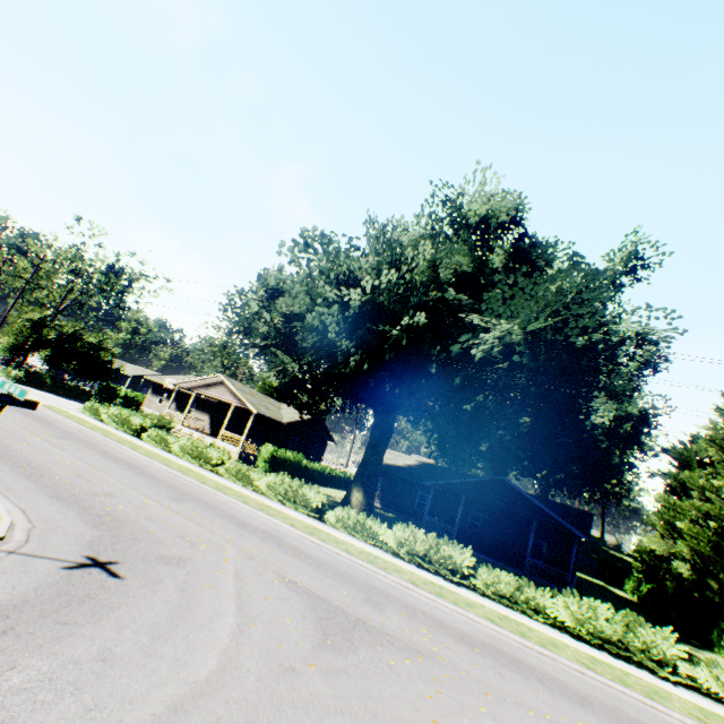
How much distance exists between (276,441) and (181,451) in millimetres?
13779

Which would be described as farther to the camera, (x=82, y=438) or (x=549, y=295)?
(x=82, y=438)

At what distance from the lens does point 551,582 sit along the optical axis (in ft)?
81.3

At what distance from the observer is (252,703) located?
4820mm

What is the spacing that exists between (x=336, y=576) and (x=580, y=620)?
9.41 meters

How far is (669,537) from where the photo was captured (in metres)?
32.9

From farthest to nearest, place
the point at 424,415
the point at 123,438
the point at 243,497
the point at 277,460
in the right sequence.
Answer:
1. the point at 277,460
2. the point at 424,415
3. the point at 123,438
4. the point at 243,497

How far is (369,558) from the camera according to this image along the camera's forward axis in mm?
14078

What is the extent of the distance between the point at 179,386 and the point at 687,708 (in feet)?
125

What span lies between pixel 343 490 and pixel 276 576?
102ft

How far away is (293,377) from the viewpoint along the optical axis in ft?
71.7

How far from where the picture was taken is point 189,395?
4172 centimetres

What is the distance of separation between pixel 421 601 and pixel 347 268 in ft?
45.2

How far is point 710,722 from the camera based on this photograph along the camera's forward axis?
31.4 feet

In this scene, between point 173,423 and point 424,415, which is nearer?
point 424,415

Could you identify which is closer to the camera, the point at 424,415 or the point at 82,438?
the point at 82,438

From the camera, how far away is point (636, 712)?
8859 millimetres

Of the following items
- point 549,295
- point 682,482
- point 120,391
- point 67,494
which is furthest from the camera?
point 120,391

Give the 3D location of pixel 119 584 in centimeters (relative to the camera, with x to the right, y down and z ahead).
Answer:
(-435, 398, 648)

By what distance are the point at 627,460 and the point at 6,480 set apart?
84.6 m

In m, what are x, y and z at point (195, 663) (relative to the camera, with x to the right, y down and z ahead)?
(-2.39, 4.31, 5.18)

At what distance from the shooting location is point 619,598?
29.5m

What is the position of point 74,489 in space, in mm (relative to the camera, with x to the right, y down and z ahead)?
(-8407, 3716, 10570)
